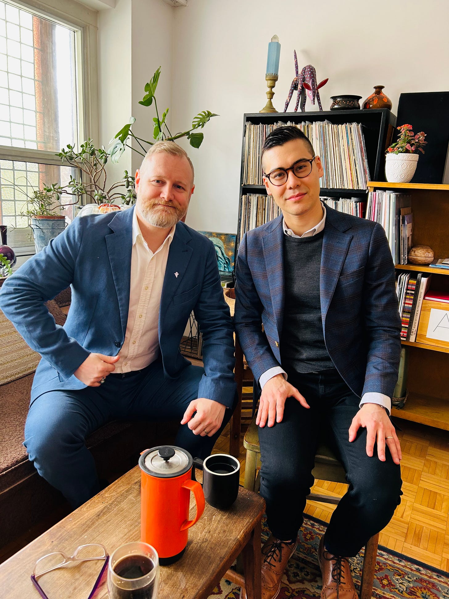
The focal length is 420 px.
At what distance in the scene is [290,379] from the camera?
148cm

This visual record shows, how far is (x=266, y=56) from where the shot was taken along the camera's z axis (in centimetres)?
273

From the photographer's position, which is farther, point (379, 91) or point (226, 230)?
point (226, 230)

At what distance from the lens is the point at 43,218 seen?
241cm

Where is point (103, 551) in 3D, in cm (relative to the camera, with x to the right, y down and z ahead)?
(-24, 50, 84)

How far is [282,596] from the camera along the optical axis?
4.32 ft

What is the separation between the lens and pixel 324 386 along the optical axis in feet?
4.66

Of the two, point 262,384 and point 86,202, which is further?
point 86,202

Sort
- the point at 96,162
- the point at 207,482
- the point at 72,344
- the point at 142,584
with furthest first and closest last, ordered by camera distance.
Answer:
the point at 96,162 → the point at 72,344 → the point at 207,482 → the point at 142,584

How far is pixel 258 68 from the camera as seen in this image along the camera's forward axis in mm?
2775

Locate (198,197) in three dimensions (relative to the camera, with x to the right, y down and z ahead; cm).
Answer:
(-20, -77, 316)

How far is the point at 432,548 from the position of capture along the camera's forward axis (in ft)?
5.11

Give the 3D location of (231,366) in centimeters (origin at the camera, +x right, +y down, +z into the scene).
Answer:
(2, 24, 149)

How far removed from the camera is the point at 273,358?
147 centimetres

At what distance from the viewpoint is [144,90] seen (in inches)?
107

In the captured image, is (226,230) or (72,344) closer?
(72,344)

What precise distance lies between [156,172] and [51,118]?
5.56 ft

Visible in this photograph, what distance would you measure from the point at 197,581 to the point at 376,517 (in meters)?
0.59

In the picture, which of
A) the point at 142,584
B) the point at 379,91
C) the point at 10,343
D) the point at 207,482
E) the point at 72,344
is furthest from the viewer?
the point at 379,91

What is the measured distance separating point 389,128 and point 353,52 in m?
0.59

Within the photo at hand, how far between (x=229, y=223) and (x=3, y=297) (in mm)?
1923

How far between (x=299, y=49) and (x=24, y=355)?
7.72 feet

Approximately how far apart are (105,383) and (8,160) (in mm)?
1756
